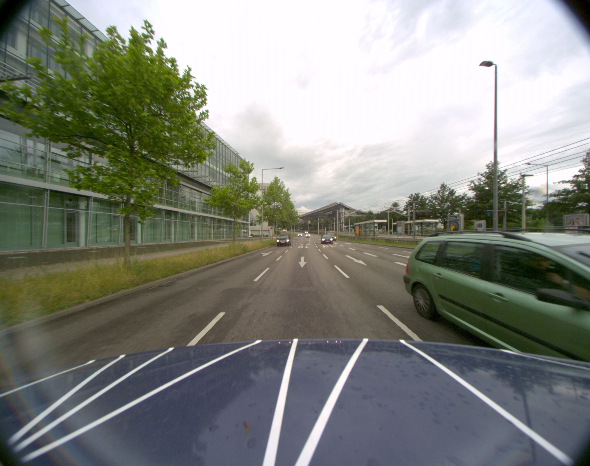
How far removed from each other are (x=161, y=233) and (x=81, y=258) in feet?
39.2

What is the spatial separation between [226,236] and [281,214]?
1317cm

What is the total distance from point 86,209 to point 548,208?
53831 millimetres

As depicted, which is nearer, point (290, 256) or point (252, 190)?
point (290, 256)

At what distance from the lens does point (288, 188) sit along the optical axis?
123 ft

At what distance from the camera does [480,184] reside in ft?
119

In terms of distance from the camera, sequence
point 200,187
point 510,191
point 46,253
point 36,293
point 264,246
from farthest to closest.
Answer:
1. point 510,191
2. point 200,187
3. point 264,246
4. point 46,253
5. point 36,293

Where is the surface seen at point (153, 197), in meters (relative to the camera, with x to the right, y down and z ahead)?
(-5.05, -1.35, 7.32)

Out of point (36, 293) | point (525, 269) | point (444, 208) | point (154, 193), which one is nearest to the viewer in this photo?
point (525, 269)

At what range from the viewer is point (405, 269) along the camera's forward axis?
4239 mm

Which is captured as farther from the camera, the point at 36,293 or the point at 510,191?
the point at 510,191

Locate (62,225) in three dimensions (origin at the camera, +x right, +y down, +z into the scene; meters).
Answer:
(-17.03, -0.72, 15.12)

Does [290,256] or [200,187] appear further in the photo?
[200,187]

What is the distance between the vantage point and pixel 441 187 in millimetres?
50166

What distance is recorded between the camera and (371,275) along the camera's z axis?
820 centimetres

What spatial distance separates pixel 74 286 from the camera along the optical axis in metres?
5.66

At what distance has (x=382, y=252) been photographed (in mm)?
17303

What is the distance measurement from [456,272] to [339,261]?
953 centimetres

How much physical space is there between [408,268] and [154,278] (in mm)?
8182

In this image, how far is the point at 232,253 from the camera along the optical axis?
1554 cm

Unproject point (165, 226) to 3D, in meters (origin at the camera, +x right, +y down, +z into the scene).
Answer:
(-16.10, -1.07, 25.54)

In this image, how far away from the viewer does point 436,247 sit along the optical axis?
356 centimetres

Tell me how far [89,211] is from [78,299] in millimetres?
15482
